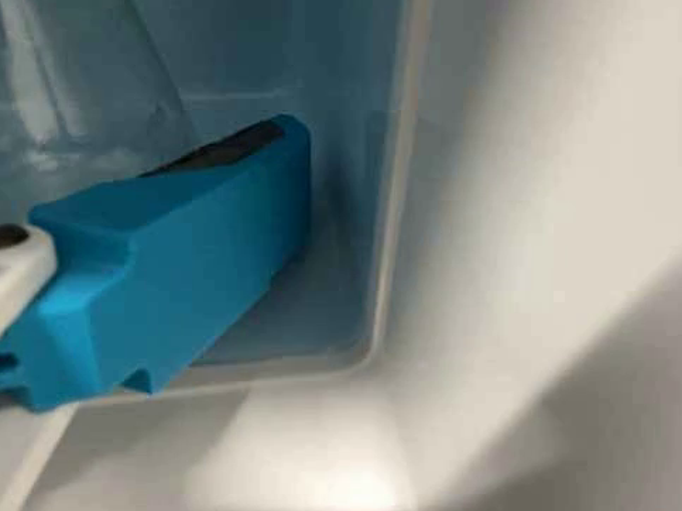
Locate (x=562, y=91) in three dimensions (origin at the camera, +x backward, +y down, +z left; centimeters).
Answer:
(-6.2, -1.6, -2.2)

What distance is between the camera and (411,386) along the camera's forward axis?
0.12 meters

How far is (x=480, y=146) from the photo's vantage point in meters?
0.08

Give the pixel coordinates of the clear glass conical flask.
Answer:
(55, 48)

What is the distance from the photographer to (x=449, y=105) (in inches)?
3.55

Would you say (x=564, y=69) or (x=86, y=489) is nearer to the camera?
(x=564, y=69)

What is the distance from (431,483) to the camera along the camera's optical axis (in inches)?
4.55

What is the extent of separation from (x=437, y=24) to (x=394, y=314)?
6.2 centimetres

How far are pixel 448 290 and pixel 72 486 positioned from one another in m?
0.09

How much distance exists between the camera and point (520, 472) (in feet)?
0.26

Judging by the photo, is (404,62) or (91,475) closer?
(404,62)

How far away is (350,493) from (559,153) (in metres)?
0.09

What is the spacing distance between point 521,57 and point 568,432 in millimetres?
42

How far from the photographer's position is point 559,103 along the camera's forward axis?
6.2cm

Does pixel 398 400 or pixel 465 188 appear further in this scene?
pixel 398 400

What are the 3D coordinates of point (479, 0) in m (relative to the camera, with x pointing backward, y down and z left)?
(-0.077, -0.032, -0.017)

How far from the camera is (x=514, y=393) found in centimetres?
7.9

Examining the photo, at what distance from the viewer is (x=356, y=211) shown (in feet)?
0.48
